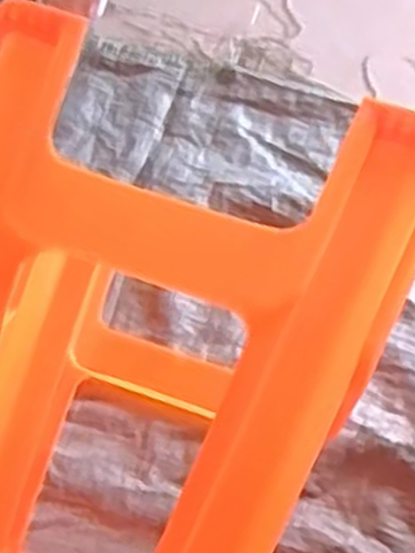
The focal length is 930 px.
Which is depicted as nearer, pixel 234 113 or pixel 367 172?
pixel 367 172

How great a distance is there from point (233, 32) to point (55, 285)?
0.435 m

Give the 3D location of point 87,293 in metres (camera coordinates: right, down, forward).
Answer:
(-0.134, 0.019, 1.045)

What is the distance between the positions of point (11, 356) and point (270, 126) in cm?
44.5

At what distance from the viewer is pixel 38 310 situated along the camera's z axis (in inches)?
39.98

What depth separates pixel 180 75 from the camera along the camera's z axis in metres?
1.227

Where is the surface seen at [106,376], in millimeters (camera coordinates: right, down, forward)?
(-111, 110, 1016)

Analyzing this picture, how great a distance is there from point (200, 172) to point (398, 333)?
0.996ft

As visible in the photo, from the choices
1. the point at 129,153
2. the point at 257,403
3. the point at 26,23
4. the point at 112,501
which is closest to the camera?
the point at 257,403

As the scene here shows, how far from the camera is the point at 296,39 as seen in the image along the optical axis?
126.6 centimetres

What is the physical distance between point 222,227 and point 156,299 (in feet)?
1.244

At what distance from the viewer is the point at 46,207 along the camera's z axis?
69.3cm

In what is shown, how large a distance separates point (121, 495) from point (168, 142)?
0.449 m

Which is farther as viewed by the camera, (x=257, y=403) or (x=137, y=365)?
(x=137, y=365)

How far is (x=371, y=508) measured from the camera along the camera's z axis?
37.56 inches

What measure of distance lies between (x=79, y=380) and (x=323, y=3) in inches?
24.20

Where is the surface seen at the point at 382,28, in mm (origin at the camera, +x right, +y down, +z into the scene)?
(219, -311, 1278)

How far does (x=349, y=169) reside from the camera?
2.265 ft

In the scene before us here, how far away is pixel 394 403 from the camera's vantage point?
1010 millimetres

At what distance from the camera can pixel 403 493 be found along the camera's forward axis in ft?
3.140

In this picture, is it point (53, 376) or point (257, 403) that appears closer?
point (257, 403)

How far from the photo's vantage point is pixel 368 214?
2.238 feet

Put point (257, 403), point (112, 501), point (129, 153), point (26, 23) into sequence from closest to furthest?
point (257, 403), point (26, 23), point (112, 501), point (129, 153)
